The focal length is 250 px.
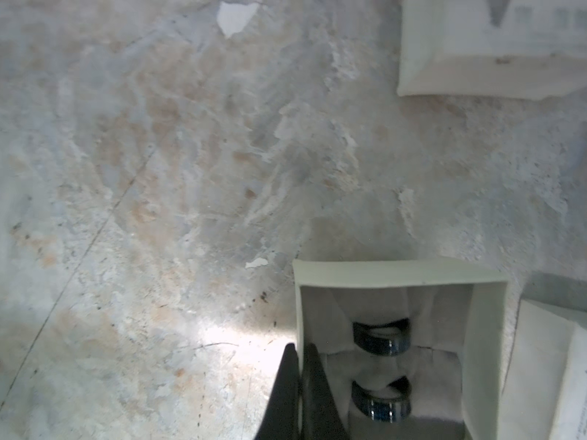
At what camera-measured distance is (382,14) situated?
4.76 inches

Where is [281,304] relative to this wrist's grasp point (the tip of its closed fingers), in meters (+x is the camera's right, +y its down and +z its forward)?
(-0.008, -0.009, 0.032)

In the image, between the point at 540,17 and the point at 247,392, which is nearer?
the point at 540,17

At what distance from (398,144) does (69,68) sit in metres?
0.164

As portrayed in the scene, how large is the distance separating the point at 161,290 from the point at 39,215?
2.67 inches

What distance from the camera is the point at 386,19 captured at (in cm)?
12.1

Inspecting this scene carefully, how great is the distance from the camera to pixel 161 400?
13.0 cm

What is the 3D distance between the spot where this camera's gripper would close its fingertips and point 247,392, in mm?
55

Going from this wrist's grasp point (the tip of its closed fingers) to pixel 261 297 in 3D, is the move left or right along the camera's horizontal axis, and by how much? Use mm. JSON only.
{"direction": "left", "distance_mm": 18}

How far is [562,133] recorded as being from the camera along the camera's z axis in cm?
12.6

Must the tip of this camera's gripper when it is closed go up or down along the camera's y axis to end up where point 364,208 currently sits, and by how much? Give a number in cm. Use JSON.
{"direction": "up", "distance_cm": 5.5}

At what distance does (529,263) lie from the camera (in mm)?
130

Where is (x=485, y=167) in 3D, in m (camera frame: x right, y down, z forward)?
(0.099, -0.025, 0.126)

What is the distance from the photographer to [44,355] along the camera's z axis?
0.417 feet

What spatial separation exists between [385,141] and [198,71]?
9.8 centimetres

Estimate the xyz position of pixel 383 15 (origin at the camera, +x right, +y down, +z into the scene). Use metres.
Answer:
(0.045, -0.095, 0.121)

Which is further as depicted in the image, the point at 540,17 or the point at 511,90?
the point at 511,90

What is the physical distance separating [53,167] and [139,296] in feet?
0.235

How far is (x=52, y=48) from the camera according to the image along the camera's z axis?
11.9 cm

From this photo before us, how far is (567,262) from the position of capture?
13.0 centimetres

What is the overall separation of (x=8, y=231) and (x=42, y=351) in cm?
5.8

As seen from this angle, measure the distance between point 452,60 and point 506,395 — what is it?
163 mm

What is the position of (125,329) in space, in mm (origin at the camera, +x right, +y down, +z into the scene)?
(-85, 52, 127)

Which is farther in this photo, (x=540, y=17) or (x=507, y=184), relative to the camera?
(x=507, y=184)

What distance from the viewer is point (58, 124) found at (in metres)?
0.121
